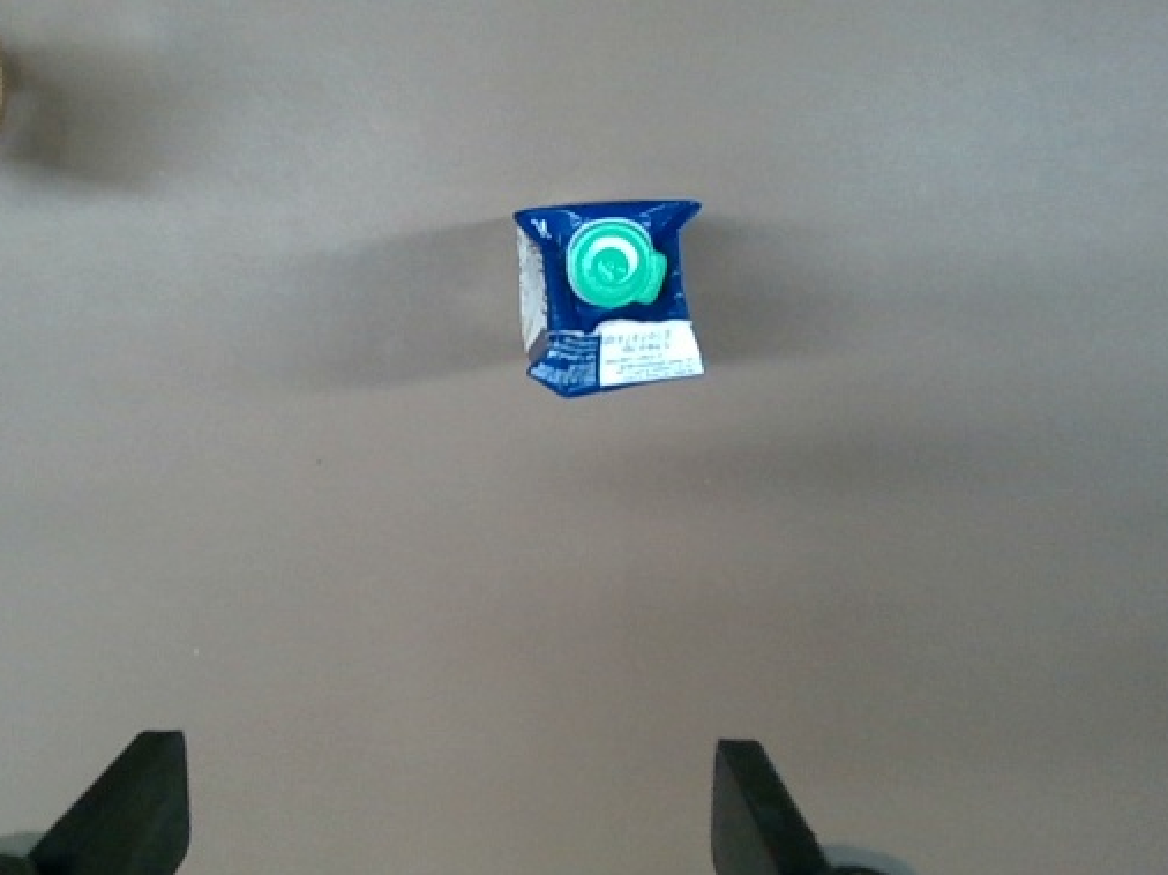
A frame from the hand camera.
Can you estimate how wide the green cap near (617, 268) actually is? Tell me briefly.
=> I'd say 35 mm.
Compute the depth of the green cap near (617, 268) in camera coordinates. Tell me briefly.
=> Roughly 341 mm.
